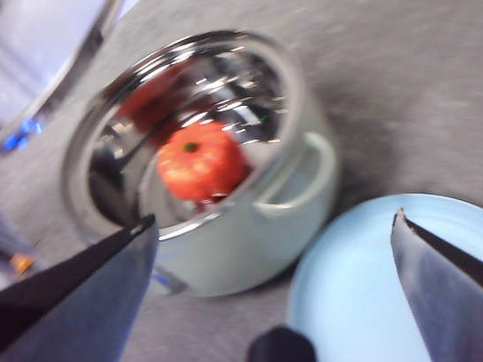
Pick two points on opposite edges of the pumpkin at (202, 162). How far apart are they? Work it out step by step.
Actual span: about 7.4 cm
Opposite edges: (166, 187), (234, 141)
Span in pixels = sqrt((234 - 166)^2 + (187 - 141)^2) = 82 px
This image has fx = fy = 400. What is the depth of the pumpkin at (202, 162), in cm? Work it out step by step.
Distance = focal length * actual span / span in pixels = 400 * 7.4 / 82 = 36.1 cm
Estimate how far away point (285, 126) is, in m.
0.304
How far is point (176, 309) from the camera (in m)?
0.401
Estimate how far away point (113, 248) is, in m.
0.101
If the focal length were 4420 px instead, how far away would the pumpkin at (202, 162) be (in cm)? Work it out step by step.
Distance = focal length * actual span / span in pixels = 4420 * 7.4 / 82 = 398.9 cm
